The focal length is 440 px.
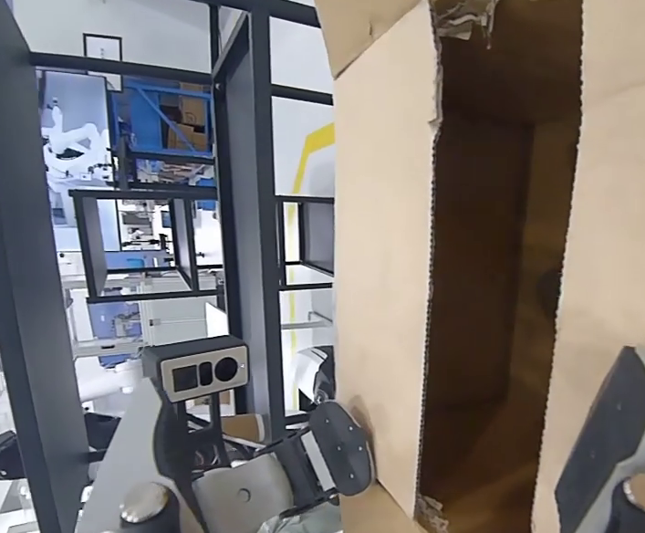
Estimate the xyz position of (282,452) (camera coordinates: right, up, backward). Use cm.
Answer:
(-2.7, -12.1, -27.6)

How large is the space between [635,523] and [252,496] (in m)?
0.24

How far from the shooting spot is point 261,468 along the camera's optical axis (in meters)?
0.27

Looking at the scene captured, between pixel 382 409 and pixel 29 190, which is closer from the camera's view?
pixel 382 409

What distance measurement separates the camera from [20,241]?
2.184ft

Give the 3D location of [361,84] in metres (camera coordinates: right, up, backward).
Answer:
(0.020, 0.093, -0.245)

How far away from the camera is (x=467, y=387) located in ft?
1.09

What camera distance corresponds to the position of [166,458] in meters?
0.09

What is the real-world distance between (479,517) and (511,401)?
14.9cm

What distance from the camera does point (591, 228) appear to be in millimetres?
112

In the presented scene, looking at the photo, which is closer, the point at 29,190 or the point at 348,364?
the point at 348,364

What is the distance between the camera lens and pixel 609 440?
73 mm

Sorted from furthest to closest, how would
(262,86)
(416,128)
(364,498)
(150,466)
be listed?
(262,86) → (364,498) → (416,128) → (150,466)

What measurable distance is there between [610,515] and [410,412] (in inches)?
6.08

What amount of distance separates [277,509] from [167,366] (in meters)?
0.11

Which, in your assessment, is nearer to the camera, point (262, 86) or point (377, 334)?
point (377, 334)

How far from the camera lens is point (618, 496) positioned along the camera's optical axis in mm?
61

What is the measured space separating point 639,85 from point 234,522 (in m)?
0.28

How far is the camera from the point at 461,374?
1.079 feet

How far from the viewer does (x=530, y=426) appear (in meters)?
0.30

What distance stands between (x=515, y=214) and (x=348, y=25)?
0.592 ft

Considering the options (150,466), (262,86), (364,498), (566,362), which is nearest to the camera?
(150,466)

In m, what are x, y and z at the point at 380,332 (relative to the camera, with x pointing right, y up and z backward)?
(0.031, -0.039, -0.239)
